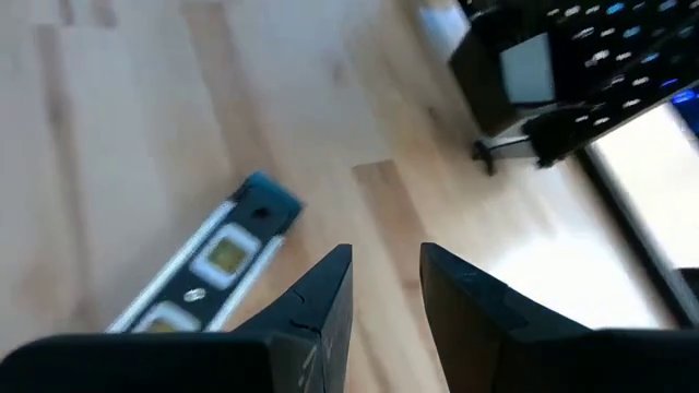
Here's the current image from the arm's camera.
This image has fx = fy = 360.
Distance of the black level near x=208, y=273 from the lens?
184 mm
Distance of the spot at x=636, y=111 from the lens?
275 mm
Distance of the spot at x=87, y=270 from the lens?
173 mm
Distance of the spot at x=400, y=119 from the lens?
321 mm
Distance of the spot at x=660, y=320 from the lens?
376 mm
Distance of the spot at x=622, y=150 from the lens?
562 mm
